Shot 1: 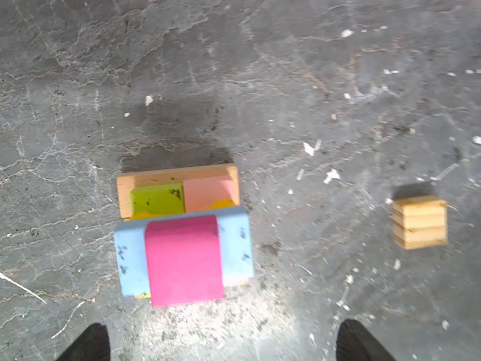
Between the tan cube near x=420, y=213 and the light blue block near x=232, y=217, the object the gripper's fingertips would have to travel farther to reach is the tan cube.
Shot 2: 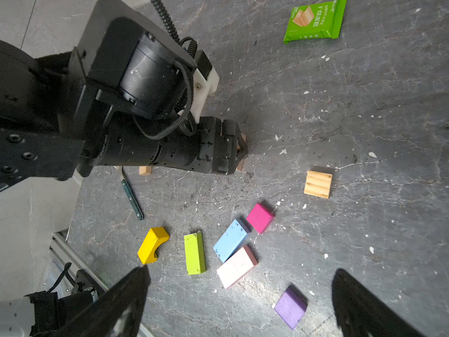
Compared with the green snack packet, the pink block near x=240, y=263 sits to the left in the photo.
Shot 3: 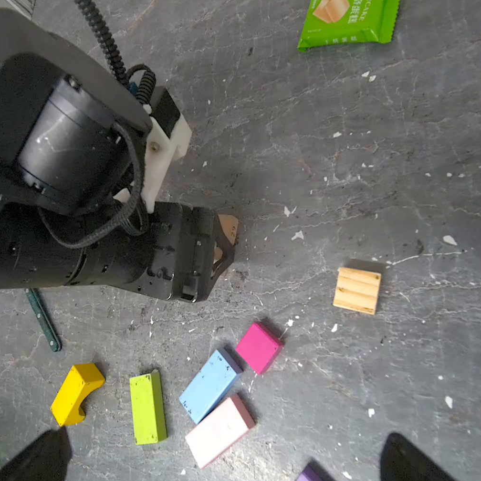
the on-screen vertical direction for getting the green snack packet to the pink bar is down
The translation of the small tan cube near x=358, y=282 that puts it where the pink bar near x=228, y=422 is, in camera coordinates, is 10 cm left, 11 cm down and 3 cm forward.
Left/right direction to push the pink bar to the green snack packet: right.
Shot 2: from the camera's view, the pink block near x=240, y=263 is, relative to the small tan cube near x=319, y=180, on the left.
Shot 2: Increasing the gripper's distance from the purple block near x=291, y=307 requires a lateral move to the left.
